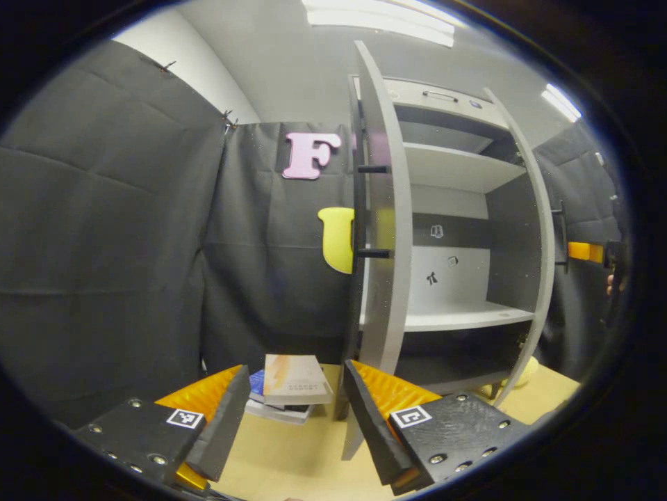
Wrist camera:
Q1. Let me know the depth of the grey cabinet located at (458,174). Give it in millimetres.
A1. 600 mm

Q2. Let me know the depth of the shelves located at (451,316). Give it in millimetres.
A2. 514 mm

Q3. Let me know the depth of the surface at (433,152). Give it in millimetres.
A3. 500 mm

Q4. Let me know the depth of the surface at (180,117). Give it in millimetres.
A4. 657 mm

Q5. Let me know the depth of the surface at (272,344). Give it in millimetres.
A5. 876 mm

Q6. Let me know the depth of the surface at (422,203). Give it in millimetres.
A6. 748 mm

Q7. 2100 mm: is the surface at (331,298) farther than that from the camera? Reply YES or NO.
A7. NO

